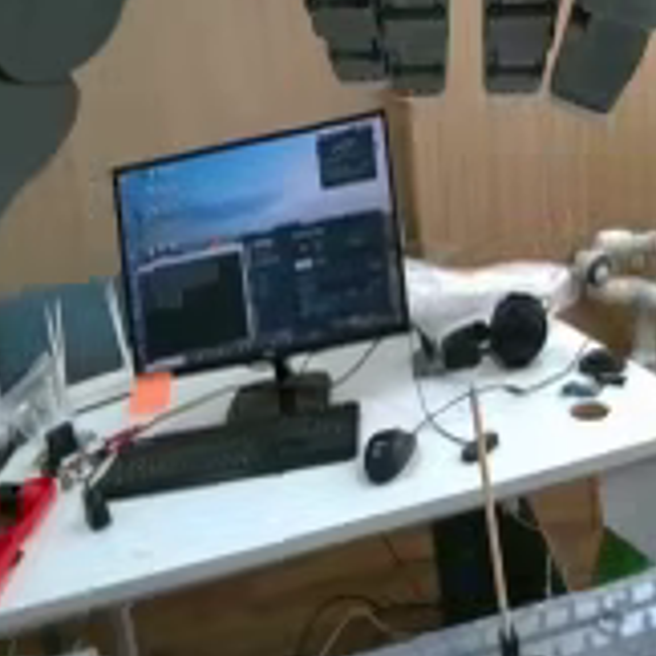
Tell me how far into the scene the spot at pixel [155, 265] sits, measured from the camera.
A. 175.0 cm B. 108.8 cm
B
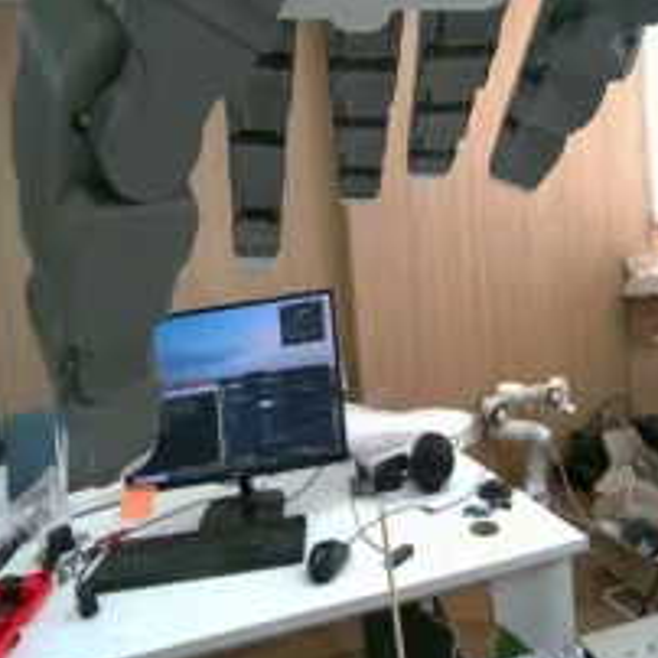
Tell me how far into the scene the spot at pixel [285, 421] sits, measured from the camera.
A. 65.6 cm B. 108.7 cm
B
